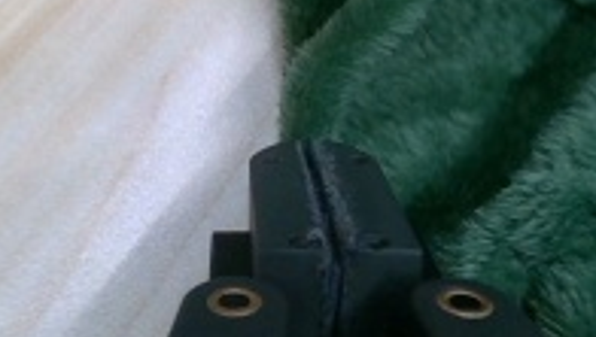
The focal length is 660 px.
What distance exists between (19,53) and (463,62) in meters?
0.085

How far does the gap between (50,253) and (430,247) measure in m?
0.064

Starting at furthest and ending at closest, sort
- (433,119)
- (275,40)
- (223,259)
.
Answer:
(275,40) > (433,119) > (223,259)

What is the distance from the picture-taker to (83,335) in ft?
0.355

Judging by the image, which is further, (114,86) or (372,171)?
(114,86)

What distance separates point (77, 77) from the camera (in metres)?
0.127

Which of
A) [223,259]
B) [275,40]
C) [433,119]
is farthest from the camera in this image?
[275,40]

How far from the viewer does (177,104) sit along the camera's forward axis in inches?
5.02

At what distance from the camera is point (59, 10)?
0.133m

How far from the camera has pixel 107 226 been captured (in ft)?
0.381

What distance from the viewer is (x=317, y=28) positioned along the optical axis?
0.123m

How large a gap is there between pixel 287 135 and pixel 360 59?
0.017 meters

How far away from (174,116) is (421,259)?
0.065 m

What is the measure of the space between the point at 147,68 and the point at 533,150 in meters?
0.073

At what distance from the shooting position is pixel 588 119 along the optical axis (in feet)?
0.328

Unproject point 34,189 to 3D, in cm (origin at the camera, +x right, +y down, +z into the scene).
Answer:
(-4.8, 0.4, 11.7)

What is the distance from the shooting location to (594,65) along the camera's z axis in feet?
0.364

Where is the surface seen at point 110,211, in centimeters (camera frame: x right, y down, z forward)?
(-3.4, 0.8, 11.7)

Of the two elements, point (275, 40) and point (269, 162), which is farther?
point (275, 40)

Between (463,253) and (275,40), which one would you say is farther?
(275,40)

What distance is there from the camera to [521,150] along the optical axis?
0.106 metres

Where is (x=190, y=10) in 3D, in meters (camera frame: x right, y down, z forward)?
(-0.023, -0.033, 0.137)
